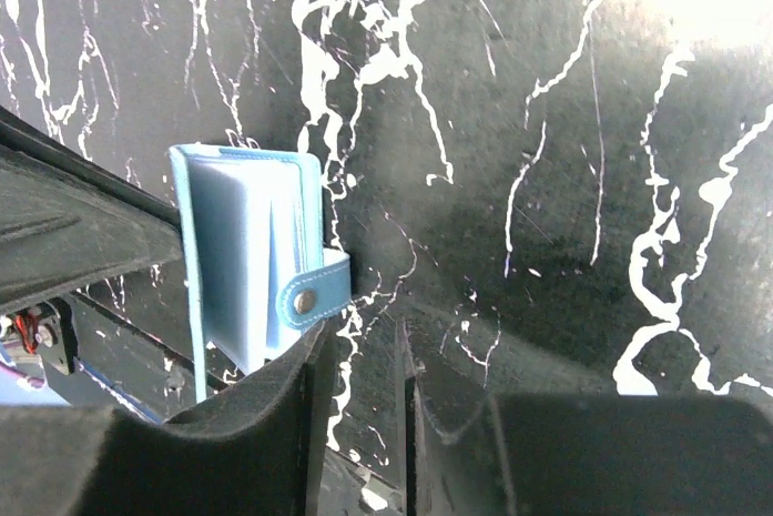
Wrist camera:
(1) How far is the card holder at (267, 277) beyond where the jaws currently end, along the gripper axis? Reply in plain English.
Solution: 0.052 m.
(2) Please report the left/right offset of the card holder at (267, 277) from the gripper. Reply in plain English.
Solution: Estimate: 0.044 m to the left.
